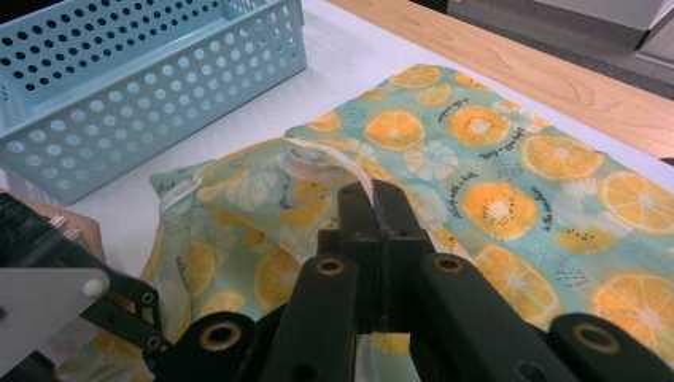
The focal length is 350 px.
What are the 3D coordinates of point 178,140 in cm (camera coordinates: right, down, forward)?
(-14.9, -4.7, 32.7)

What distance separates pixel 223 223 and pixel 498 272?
0.631 ft

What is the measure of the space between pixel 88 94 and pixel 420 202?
10.07 inches

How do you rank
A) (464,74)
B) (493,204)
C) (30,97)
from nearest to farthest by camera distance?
(493,204), (464,74), (30,97)

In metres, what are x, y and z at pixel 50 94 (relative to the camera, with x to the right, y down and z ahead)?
(-0.334, -0.112, 0.399)

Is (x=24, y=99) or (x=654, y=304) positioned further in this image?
(x=24, y=99)

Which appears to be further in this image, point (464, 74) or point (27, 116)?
point (27, 116)

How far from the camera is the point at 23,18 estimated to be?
355 mm

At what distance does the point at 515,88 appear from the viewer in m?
0.35

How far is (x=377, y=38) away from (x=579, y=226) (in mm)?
286

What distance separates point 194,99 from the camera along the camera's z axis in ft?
1.02

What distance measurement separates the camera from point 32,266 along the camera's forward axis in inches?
5.48

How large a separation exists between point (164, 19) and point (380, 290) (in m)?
0.48

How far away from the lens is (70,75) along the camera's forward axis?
40.3 centimetres

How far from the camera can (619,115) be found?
1.006 ft

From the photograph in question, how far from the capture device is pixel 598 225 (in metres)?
0.22

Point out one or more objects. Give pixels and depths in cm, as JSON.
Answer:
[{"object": "bag", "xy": [493, 183], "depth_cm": 25.1}]

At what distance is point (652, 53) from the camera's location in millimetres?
1284
